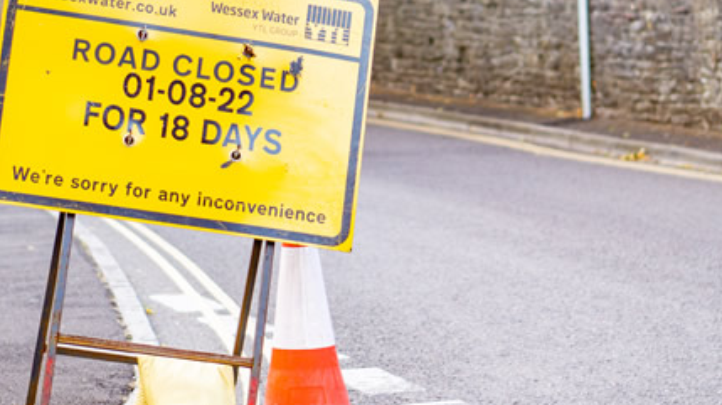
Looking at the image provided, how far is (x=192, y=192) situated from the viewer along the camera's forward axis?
19.5 feet

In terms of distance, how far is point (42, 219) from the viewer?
12711mm

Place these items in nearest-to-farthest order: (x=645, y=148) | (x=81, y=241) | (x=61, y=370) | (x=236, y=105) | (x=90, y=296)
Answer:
(x=236, y=105), (x=61, y=370), (x=90, y=296), (x=81, y=241), (x=645, y=148)

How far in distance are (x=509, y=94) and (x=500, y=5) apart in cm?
121

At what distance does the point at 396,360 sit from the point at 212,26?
2.14 meters

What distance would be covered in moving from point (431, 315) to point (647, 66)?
411 inches

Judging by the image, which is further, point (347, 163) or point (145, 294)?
point (145, 294)

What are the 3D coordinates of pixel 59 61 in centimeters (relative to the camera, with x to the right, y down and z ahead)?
(-114, -53, 591)

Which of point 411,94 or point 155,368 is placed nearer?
point 155,368

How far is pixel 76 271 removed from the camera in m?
9.95

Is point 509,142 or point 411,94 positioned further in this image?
point 411,94

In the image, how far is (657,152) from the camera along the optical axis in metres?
16.1

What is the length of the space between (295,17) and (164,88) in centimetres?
56

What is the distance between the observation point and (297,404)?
6.12 m

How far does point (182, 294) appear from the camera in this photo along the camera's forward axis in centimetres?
917

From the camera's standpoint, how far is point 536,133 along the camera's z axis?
1846 centimetres

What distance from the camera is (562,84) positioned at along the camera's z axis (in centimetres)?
1997

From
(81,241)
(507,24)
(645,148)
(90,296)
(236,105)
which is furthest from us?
(507,24)

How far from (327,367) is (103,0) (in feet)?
5.42

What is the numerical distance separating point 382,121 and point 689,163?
681 centimetres

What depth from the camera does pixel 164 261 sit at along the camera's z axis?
10.5 meters

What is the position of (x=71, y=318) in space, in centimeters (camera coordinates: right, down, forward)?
(-151, 61, 824)

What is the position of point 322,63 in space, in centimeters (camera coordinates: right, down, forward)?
(-15, -53, 593)
